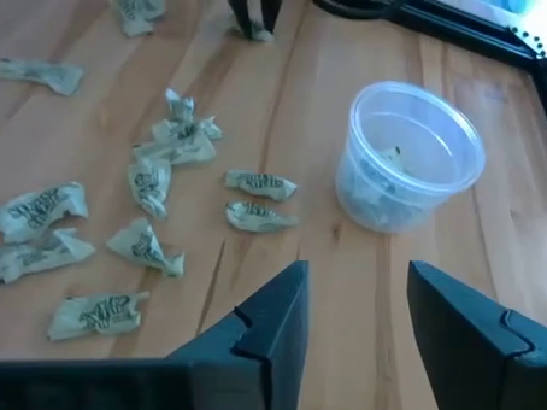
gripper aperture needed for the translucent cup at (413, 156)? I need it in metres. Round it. 0.10 m
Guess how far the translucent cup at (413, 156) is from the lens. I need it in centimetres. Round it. 34 cm
